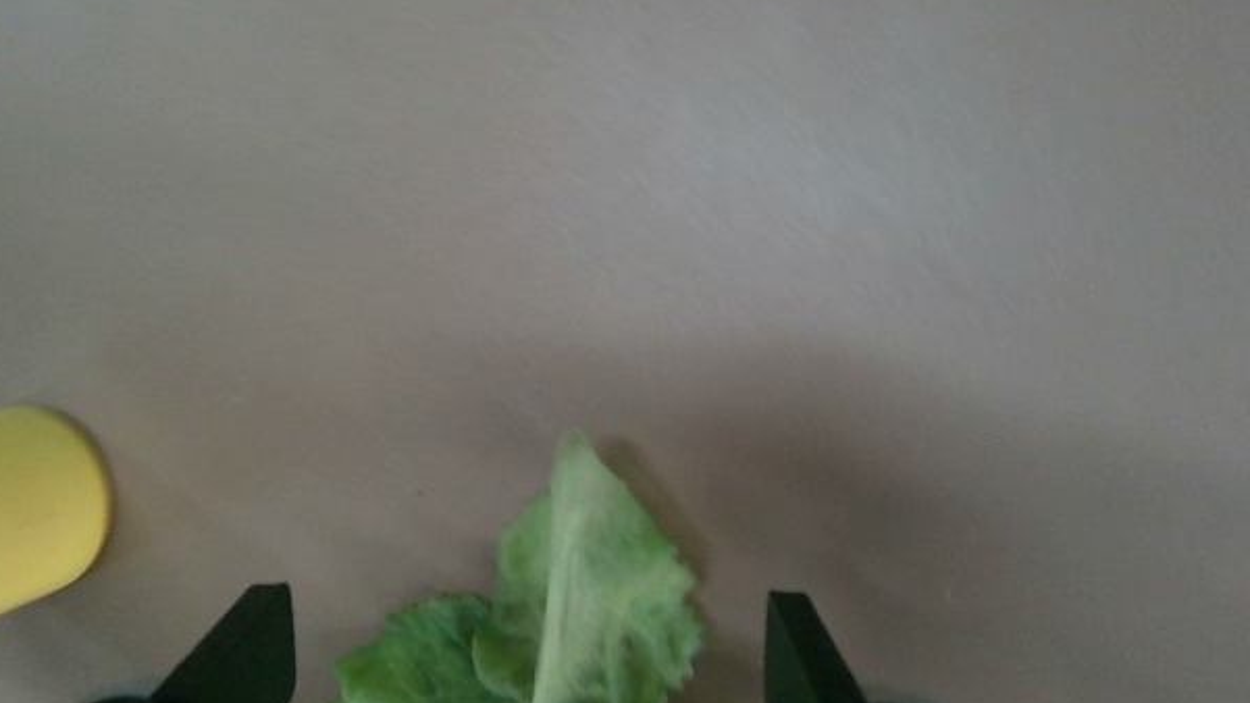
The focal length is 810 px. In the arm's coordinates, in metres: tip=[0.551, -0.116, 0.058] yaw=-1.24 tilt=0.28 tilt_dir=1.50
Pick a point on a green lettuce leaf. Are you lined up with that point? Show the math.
Green lettuce leaf: at (545, 699)
Where the gripper would land: (584, 554)
Gap right in the image ≈ -0.012 m
Gap up in the image ≈ -0.041 m
Image right, in the arm's axes = (cos(yaw), sin(yaw)) = (cos(-1.24), sin(-1.24)) = (0.325, -0.946)
Image up, in the arm's axes = (-sin(yaw), cos(yaw)) = (0.946, 0.325)
Move = gap right × image right + gap up × image up = -0.012 × (0.325, -0.946) + (-0.041) × (0.946, 0.325) = (-0.043, -0.002) m
New position = tip + move = (0.551, -0.116) + (-0.043, -0.002) = (0.508, -0.118) m
Length of the move = √((-0.043)² + (-0.002)²) = 0.043 m
Lined up (within 0.02 m)? 0.043 ≥ 0.02, so no
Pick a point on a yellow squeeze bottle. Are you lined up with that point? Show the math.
Yellow squeeze bottle: at (3, 518)
Where the gripper would land: (584, 554)
Gap right in the image ≈ -0.170 m
Gap up in the image ≈ 0.002 m
Image right, in the arm's axes = (cos(yaw), sin(yaw)) = (cos(-1.24), sin(-1.24)) = (0.325, -0.946)
Image up, in the arm's axes = (-sin(yaw), cos(yaw)) = (0.946, 0.325)
Move = gap right × image right + gap up × image up = -0.170 × (0.325, -0.946) + 0.002 × (0.946, 0.325) = (-0.053, 0.161) m
New position = tip + move = (0.551, -0.116) + (-0.053, 0.161) = (0.498, 0.045) m
Length of the move = √((-0.053)² + 0.161²) = 0.169 m
Lined up (within 0.02 m)? 0.169 ≥ 0.02, so no
